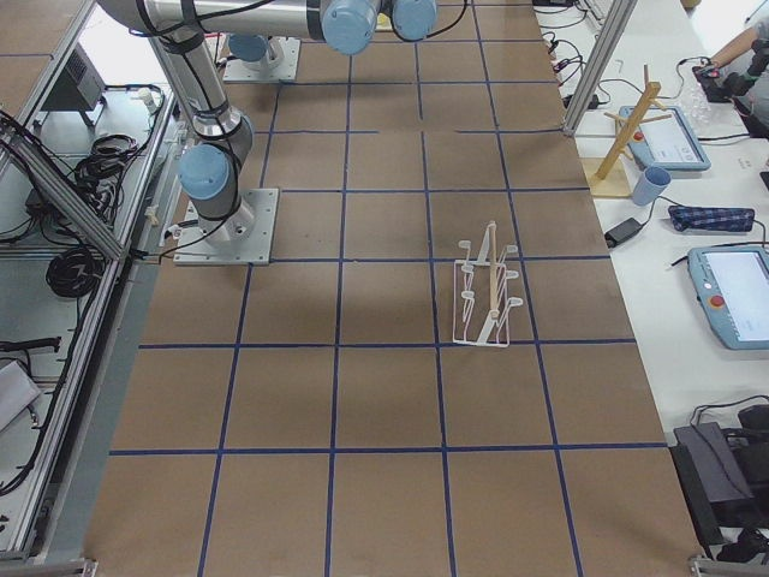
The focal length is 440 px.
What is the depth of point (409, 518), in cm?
88.1
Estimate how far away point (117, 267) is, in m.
1.959
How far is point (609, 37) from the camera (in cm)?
113.3
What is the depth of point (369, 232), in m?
1.225
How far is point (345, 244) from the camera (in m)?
1.209
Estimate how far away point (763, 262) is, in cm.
121.7
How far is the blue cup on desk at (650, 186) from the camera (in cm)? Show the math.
Endpoints: (640, 204), (661, 168)
Real span ≈ 12.0 cm
Apparent span = √((661 - 640)² + (204 - 168)²) = 42 px
Depth = focal length × real span / apparent span = 440 × 12.0 / 42 = 125.7 cm
